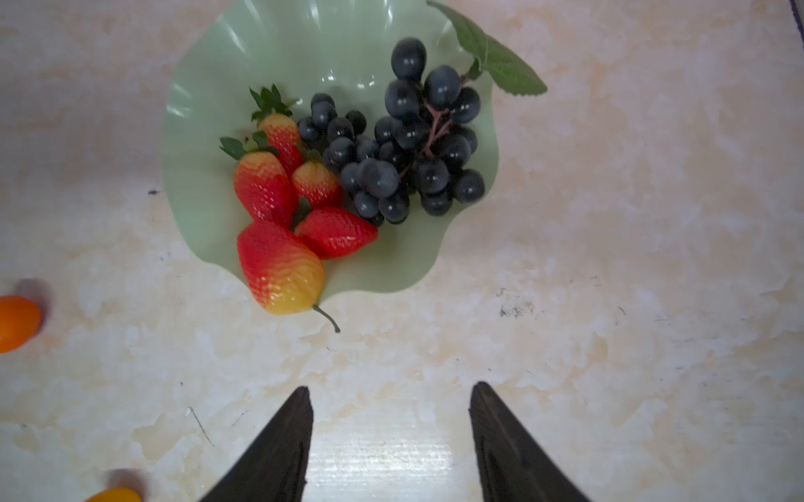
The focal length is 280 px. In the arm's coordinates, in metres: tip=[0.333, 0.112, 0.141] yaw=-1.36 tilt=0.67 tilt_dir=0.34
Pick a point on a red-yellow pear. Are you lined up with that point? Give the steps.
Red-yellow pear: at (281, 269)
Spot straight below the gripper: (404, 342)
Error right in the picture ≈ -0.064 m
Error up in the picture ≈ 0.046 m
Picture right, in the arm's axes = (cos(yaw), sin(yaw)) = (cos(-1.36), sin(-1.36)) = (0.209, -0.978)
Picture up, in the arm's axes = (-sin(yaw), cos(yaw)) = (0.978, 0.209)
Move = error right * picture right + error up * picture up = -0.064 * (0.209, -0.978) + 0.046 * (0.978, 0.209) = (0.032, 0.072) m
New position = tip + move = (0.333, 0.112) + (0.032, 0.072) = (0.365, 0.184) m
Length of the move = sqrt(0.032^2 + 0.072^2) = 0.079 m
Lined up (within 0.02 m)? 0.079 >= 0.02, so no
